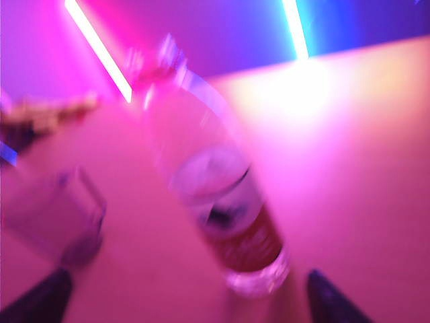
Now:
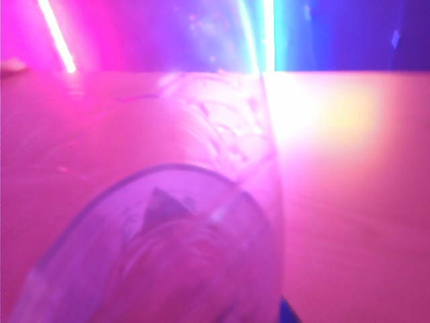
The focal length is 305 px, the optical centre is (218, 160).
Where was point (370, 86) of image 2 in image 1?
[367, 55]
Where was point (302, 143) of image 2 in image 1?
[307, 115]
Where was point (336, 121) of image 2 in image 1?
[335, 92]
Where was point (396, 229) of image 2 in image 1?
[362, 161]
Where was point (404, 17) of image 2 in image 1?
out of view
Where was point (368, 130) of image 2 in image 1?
[358, 94]
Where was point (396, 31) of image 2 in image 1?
out of view
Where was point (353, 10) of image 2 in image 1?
out of view
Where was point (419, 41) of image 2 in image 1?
out of view
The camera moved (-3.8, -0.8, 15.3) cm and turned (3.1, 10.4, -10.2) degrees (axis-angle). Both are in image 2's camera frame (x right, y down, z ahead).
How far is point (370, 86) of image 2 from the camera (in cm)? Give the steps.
Same point in image 1: (367, 55)
Lens distortion: small
With the camera's turn undone = (367, 55) rotated by (-3.1, -10.4, 10.2) degrees = (315, 101)
Disparity in x = 315 − 370 = -55 px
Pixels from centre = 315 − 218 = 97 px
Depth = (focal length × move right − pixels from centre × move ahead) ÷ disparity = (305 × (-3.8) − 97 × 15.3) ÷ (-55) = (-1159 − 1484.1) ÷ (-55) = -2643.1 ÷ (-55) = 48.1 cm
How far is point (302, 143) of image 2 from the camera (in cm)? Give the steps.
Same point in image 1: (307, 115)
Lens distortion: small
With the camera's turn undone = (307, 115) rotated by (-3.1, -10.4, 10.2) degrees = (254, 144)
Disparity in x = 254 − 302 = -48 px
Pixels from centre = 254 − 218 = 36 px
Depth = (focal length × move right − pixels from centre × move ahead) ÷ disparity = (305 × (-3.8) − 36 × 15.3) ÷ (-48) = (-1159 − 550.8) ÷ (-48) = -1709.8 ÷ (-48) = 35.6 cm
